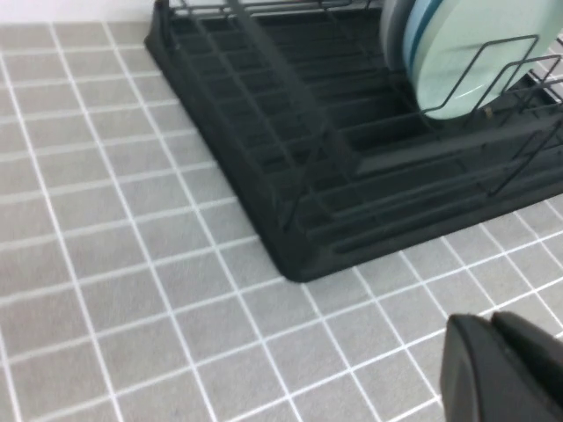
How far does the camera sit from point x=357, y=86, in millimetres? roughly 566 millimetres
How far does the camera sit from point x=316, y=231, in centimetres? roughly 42.5 centimetres
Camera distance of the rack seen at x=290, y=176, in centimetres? roughly 46.5 centimetres
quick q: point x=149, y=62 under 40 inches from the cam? yes
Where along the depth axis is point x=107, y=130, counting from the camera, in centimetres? roughly 44.9 centimetres
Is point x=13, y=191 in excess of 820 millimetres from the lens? no
